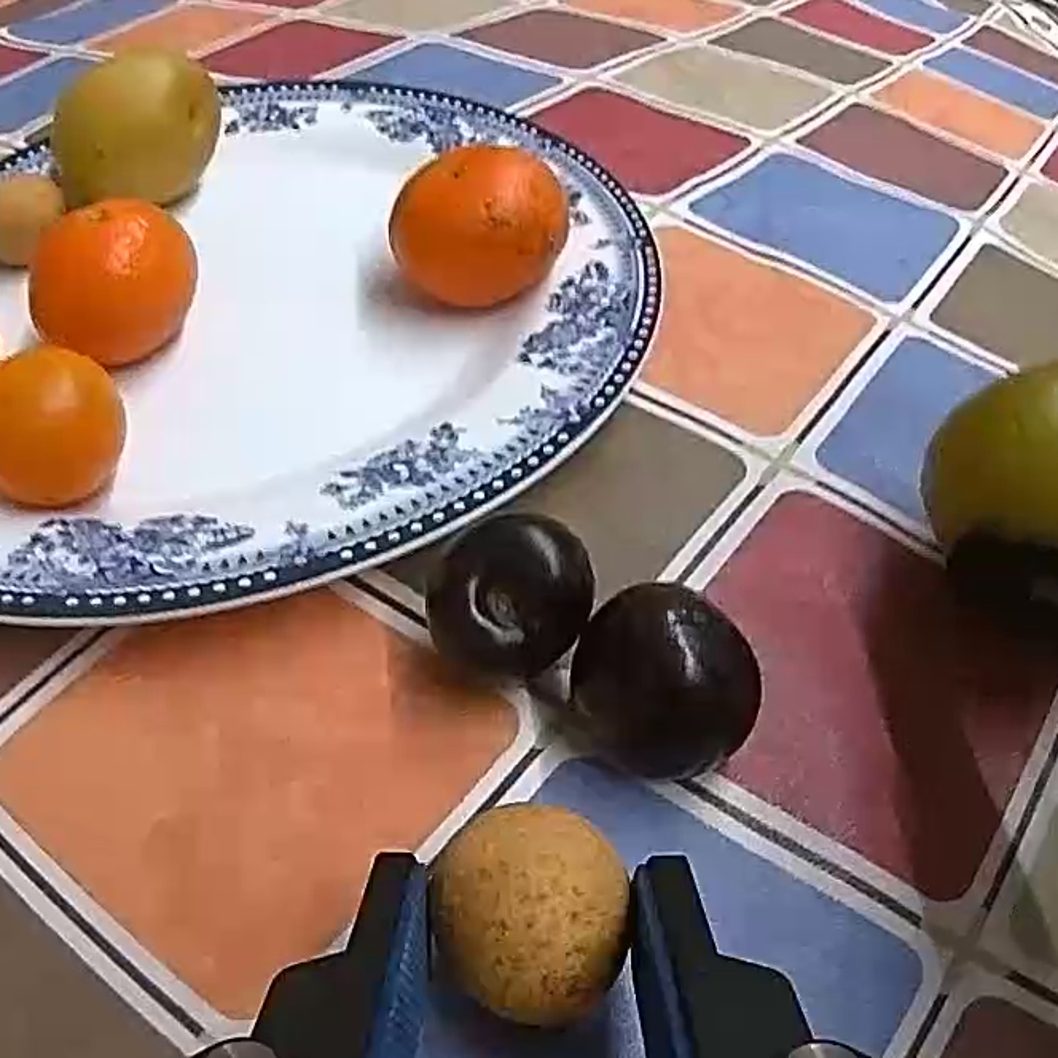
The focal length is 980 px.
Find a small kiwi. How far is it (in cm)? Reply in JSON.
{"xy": [19, 217], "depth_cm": 21.9}
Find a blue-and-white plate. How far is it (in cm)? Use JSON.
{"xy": [223, 574], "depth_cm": 15.9}
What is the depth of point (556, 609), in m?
0.149
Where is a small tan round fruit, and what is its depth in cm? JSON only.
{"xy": [531, 947], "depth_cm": 11.1}
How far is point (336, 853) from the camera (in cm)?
14.5
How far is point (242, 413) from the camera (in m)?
0.198
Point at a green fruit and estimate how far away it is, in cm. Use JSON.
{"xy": [1052, 448], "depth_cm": 14.6}
